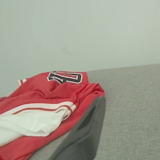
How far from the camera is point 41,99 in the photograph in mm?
358

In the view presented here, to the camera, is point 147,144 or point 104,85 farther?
point 104,85

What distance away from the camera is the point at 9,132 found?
1.061 ft

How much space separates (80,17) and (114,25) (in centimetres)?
10.6

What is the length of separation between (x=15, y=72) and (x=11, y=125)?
50.8 centimetres

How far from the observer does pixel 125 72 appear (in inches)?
18.25

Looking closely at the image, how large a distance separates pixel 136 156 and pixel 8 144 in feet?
0.604

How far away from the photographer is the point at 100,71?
0.515 metres

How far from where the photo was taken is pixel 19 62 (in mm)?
787

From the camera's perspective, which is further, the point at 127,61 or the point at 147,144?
the point at 127,61

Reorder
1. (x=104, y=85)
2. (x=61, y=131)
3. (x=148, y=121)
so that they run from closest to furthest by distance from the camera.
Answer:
(x=148, y=121), (x=61, y=131), (x=104, y=85)

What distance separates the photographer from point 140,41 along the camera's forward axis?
2.031ft

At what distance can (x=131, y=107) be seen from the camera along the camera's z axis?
1.033 ft

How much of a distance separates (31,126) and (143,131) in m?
0.164

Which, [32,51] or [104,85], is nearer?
[104,85]

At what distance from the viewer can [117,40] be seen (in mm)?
642

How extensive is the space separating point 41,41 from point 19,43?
7.5 cm

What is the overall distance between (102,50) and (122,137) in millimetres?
442

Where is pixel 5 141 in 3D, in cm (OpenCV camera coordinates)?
(-10.2, 8.8, 31.8)

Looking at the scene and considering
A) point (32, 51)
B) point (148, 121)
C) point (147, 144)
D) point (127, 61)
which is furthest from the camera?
point (32, 51)

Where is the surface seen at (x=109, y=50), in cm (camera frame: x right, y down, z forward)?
(9.5, -9.7, 66.3)

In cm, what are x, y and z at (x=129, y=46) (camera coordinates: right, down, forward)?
(15.4, -11.0, 63.7)

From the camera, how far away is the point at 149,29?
0.596 metres
